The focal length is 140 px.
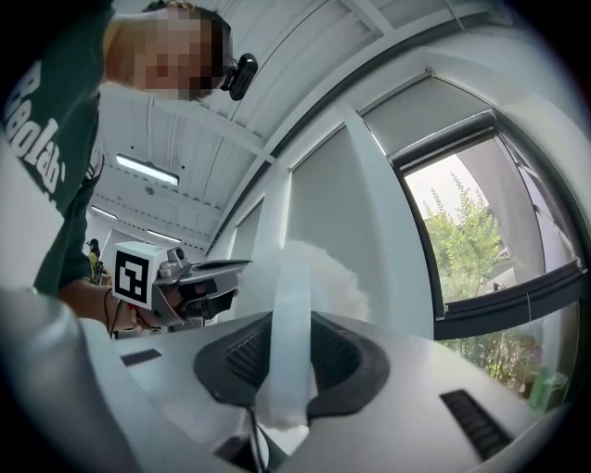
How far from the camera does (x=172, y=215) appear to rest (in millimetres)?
2813

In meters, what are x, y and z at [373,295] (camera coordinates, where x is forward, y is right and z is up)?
(0.492, 0.309, -0.233)

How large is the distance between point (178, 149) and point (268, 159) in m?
1.38

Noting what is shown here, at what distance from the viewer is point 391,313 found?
41.1cm

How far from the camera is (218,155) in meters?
1.65

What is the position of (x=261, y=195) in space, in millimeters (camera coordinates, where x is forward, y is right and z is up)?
(1709, -430, 518)

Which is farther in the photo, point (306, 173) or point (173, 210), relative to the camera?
point (173, 210)

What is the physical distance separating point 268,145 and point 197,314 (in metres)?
1.64

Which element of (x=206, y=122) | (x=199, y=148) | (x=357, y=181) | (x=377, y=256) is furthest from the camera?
(x=199, y=148)

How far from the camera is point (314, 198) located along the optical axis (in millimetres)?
1014

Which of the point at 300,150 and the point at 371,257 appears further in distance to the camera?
the point at 300,150

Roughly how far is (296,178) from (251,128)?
0.81 m

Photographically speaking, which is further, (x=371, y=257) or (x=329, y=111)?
(x=329, y=111)

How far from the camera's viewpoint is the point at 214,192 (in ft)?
7.45

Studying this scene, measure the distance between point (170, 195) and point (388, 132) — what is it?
131.90 inches

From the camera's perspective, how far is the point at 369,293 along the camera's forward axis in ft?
1.66

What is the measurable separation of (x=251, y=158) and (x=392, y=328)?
2.11 meters

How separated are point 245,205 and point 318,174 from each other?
141.6 cm

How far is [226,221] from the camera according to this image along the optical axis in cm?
280.4

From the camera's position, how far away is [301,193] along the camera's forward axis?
1160 millimetres

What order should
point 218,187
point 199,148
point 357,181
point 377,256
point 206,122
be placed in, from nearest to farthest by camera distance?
point 377,256
point 357,181
point 206,122
point 199,148
point 218,187

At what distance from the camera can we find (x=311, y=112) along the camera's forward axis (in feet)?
3.69

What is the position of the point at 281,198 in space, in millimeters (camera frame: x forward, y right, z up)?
(1287, -130, 359)
